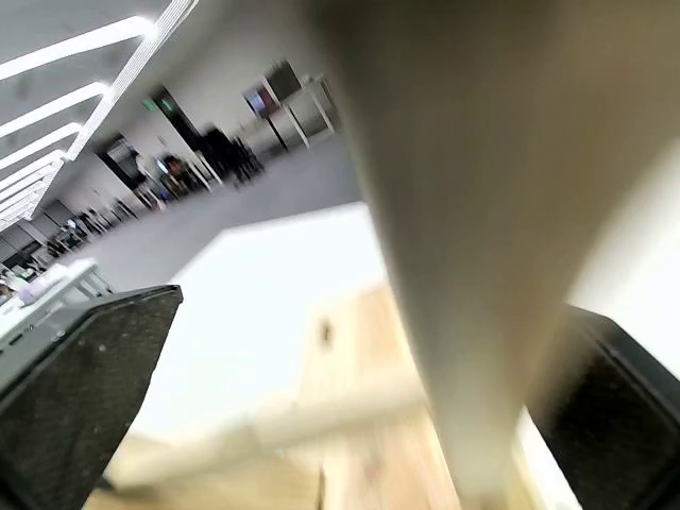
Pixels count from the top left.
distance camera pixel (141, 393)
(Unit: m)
Estimated at 0.08 m.

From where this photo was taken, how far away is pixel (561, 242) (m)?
Close to 0.06 m.

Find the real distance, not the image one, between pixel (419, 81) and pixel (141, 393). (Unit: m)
~0.09 m

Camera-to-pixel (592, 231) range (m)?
It's 0.06 m away.

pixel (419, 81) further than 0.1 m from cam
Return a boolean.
false

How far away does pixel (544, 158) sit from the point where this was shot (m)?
0.06 m.

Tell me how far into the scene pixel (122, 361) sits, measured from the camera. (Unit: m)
About 0.07 m.

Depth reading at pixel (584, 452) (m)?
It's roughly 0.06 m from the lens.

